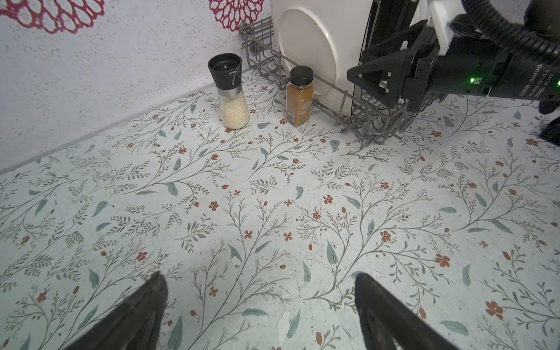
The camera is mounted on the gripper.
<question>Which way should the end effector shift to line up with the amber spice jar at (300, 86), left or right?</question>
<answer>Right.</answer>
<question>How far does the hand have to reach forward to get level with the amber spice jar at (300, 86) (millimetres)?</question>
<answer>334 millimetres.</answer>
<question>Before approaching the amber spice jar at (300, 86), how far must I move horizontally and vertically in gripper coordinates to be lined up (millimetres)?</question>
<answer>Right 74 millimetres / up 60 millimetres.</answer>
